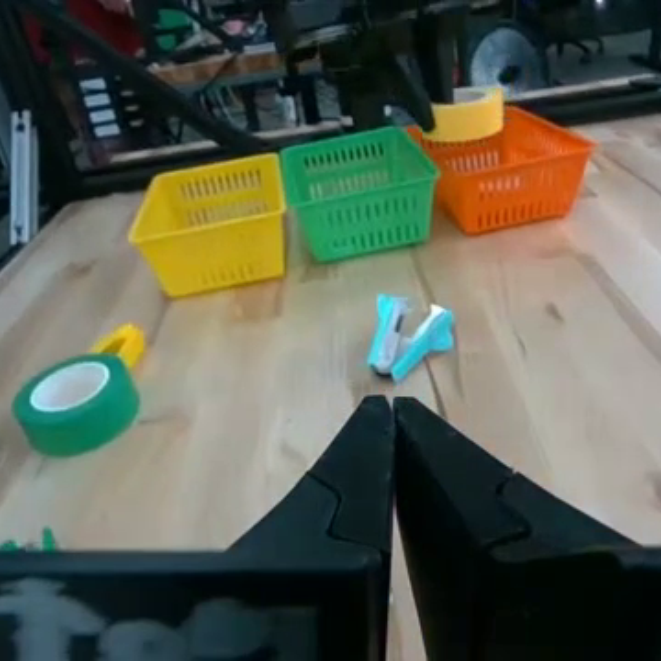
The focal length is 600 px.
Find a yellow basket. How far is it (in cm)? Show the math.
Position in the image: (179, 237)
Edges: (131, 242), (283, 213)
Span in pixels = √((283 - 131)² + (242 - 213)²) = 155 px
Actual span ≈ 10.5 cm
Distance from the camera = focal length · actual span / span in pixels = 600 · 10.5 / 155 = 40.6 cm
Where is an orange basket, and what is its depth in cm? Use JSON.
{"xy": [509, 182], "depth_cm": 43.6}
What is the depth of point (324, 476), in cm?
7.4
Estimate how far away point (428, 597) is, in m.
0.084
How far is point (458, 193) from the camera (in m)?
0.448
